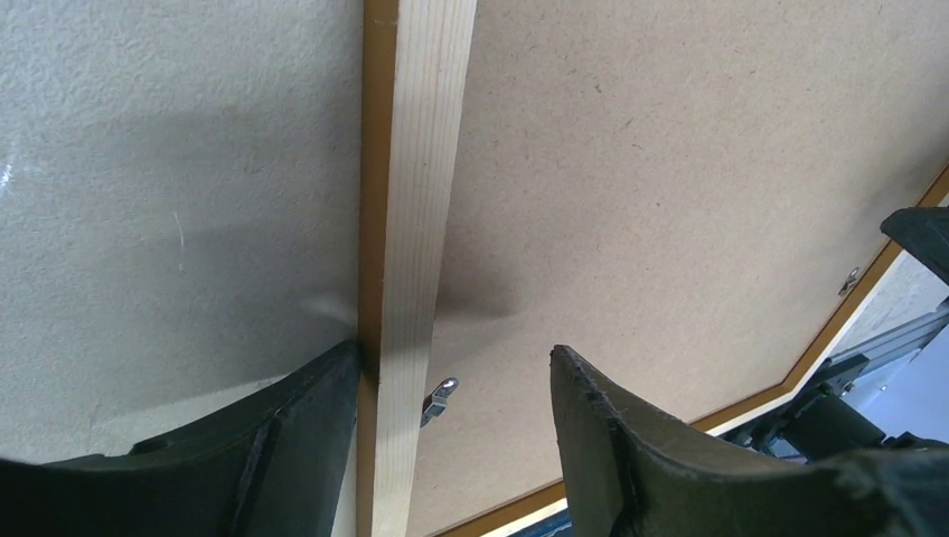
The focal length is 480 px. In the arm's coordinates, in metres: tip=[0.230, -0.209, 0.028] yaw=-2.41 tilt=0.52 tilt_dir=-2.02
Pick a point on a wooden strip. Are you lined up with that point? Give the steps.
Wooden strip: at (416, 33)
Where the gripper would land: (440, 327)
Gap right in the picture ~ -0.006 m
Gap up in the picture ~ 0.090 m
Picture right, in the arm's axes = (cos(yaw), sin(yaw)) = (cos(-2.41), sin(-2.41)) = (-0.744, -0.668)
Picture up, in the arm's axes = (-sin(yaw), cos(yaw)) = (0.668, -0.744)
Move = gap right * picture right + gap up * picture up = -0.006 * (-0.744, -0.668) + 0.090 * (0.668, -0.744) = (0.065, -0.063) m
New position = tip + move = (0.230, -0.209) + (0.065, -0.063) = (0.295, -0.272) m
Length of the move = sqrt(0.065**2 + (-0.063)**2) = 0.091 m
Lined up (within 0.02 m)? 0.091 >= 0.02, so no
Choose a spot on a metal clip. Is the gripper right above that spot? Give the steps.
Metal clip: at (437, 402)
Where the gripper would land: (440, 327)
Gap right in the picture ~ -0.004 m
Gap up in the picture ~ -0.034 m
Picture right, in the arm's axes = (cos(yaw), sin(yaw)) = (cos(-2.41), sin(-2.41)) = (-0.744, -0.668)
Picture up, in the arm's axes = (-sin(yaw), cos(yaw)) = (0.668, -0.744)
Move = gap right * picture right + gap up * picture up = -0.004 * (-0.744, -0.668) + (-0.034) * (0.668, -0.744) = (-0.020, 0.028) m
New position = tip + move = (0.230, -0.209) + (-0.020, 0.028) = (0.210, -0.181) m
Length of the move = sqrt((-0.020)**2 + 0.028**2) = 0.034 m
Lined up (within 0.02 m)? 0.034 >= 0.02, so no
